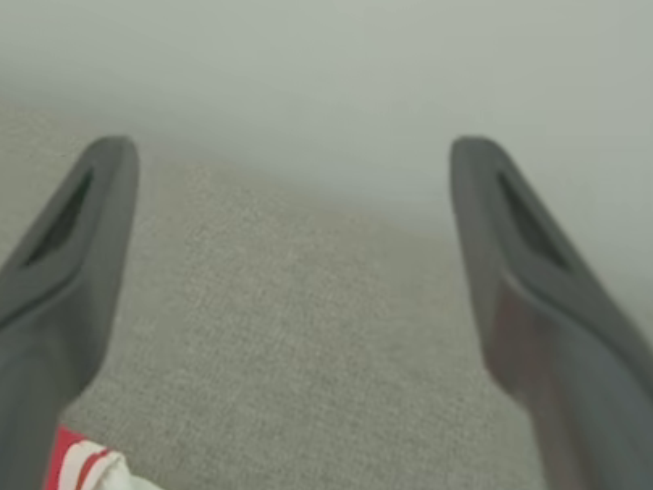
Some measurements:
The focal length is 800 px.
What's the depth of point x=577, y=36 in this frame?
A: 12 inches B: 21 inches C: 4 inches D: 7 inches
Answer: B
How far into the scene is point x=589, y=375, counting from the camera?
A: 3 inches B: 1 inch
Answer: A
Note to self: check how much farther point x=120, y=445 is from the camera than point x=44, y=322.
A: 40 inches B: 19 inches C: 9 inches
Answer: C
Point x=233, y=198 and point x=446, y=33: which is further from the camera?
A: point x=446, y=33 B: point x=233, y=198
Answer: A
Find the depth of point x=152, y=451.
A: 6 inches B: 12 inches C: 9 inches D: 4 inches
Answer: B
